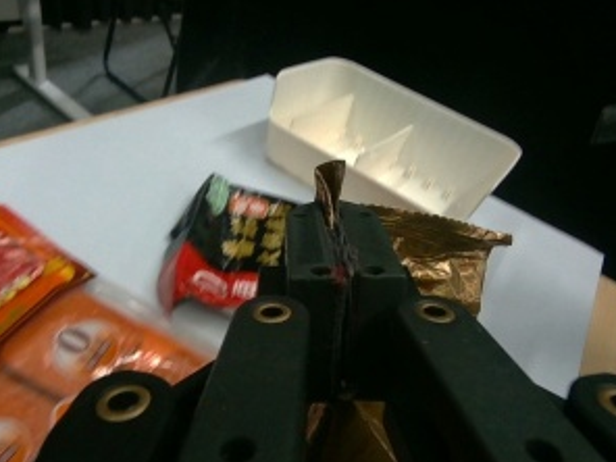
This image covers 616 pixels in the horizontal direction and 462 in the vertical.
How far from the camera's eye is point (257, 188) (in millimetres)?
448

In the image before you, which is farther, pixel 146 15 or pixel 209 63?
pixel 146 15

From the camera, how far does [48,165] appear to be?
0.389m

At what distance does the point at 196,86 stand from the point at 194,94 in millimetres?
1084

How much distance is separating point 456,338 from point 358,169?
1.270ft

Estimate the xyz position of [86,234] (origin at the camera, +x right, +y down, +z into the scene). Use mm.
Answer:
(-171, 2, 340)

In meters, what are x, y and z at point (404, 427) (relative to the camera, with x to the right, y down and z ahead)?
(0.015, 0.031, 0.073)

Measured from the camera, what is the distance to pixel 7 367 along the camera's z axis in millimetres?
229

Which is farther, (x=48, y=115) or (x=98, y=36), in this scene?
(x=98, y=36)

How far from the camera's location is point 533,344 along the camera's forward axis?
1.268 ft

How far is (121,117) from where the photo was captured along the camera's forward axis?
0.480m

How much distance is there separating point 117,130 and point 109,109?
136.5cm

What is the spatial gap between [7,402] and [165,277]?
117mm

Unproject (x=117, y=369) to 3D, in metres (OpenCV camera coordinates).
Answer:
(-0.106, 0.077, 0.246)

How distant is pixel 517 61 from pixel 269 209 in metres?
0.871

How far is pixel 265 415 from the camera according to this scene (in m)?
0.051

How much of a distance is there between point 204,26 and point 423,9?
0.690 m

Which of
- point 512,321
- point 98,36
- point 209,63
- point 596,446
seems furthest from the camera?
point 98,36

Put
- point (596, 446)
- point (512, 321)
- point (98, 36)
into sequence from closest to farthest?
point (596, 446), point (512, 321), point (98, 36)

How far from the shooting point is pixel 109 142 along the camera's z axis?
439 mm

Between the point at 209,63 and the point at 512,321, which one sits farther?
the point at 209,63

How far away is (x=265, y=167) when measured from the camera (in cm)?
48.0

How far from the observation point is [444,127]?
1.624 feet
